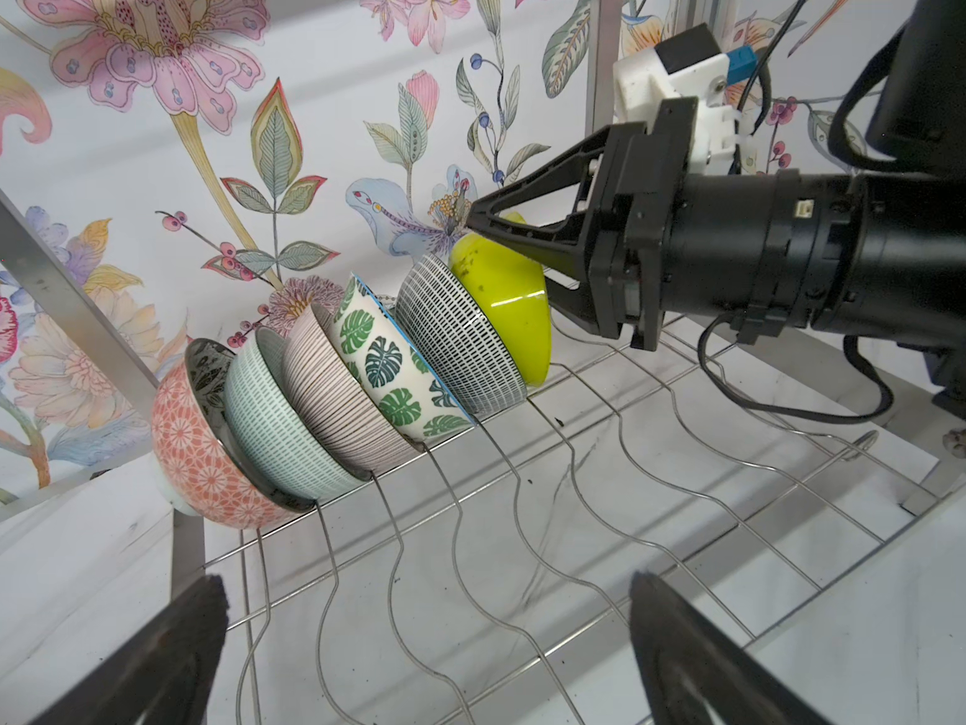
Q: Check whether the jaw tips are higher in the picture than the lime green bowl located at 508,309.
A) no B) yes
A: A)
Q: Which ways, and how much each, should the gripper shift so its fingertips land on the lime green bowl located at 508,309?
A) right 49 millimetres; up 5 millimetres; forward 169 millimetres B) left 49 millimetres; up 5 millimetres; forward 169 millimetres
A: A)
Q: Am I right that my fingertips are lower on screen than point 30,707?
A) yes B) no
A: B)
